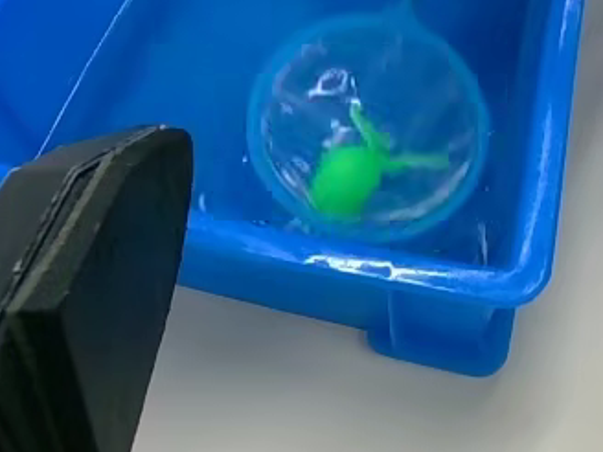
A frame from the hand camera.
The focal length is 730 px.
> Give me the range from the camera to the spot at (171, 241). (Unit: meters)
0.092
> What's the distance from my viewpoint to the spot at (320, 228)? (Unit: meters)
0.246
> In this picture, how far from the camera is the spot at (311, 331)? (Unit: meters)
0.253
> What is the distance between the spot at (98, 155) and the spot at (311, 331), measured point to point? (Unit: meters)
0.183
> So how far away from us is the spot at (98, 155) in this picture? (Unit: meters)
0.077
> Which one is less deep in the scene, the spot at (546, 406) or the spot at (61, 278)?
spot at (61, 278)
